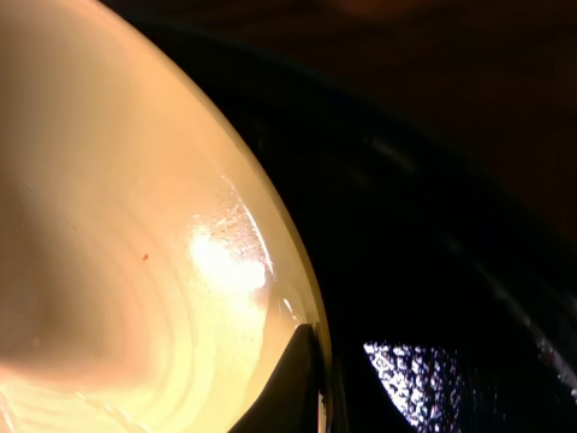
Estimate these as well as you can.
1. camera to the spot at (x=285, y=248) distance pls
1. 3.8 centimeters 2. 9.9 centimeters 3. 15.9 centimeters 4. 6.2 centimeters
2.
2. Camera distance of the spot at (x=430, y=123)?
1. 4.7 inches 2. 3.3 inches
2.
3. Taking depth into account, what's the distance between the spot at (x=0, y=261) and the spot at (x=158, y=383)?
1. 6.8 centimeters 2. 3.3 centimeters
1.
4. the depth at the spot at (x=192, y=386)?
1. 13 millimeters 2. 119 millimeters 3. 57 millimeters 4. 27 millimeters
2.
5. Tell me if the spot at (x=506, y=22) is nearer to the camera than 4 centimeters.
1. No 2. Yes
1.
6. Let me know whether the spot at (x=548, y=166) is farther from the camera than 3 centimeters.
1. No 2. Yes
2.
